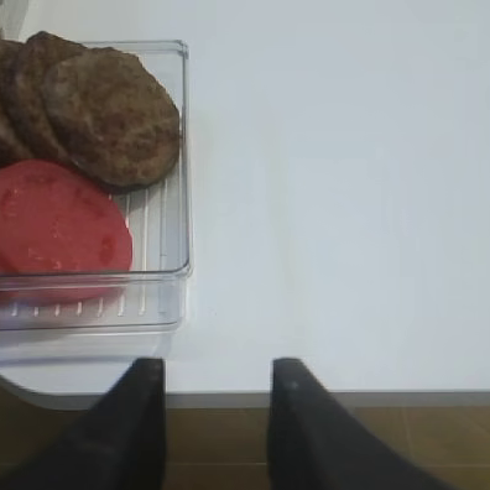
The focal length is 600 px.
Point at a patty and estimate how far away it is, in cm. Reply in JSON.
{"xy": [115, 120], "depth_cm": 35.5}
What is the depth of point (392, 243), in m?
0.352
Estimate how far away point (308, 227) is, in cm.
36.0
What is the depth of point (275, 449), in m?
0.109
